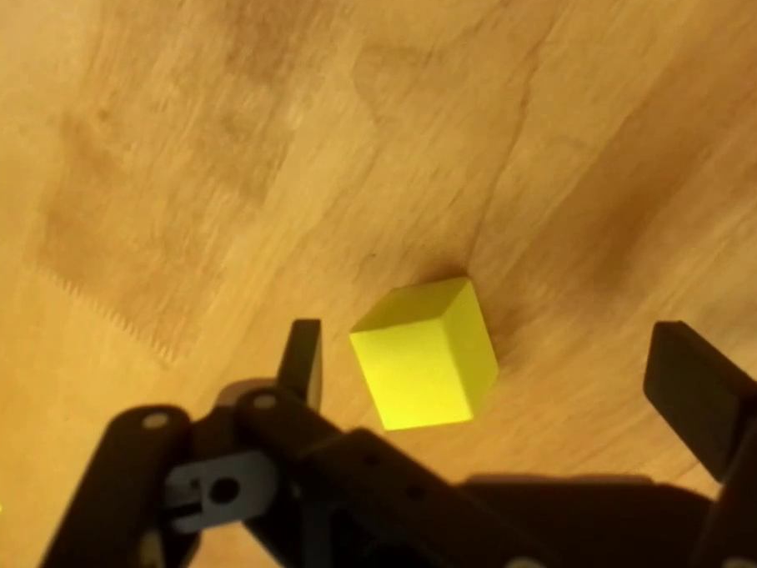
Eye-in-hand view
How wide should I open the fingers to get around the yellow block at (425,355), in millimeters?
41 mm

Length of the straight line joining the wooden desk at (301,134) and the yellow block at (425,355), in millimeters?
77 mm

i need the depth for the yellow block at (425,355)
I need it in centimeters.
17.1 cm

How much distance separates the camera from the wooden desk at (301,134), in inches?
7.4 in

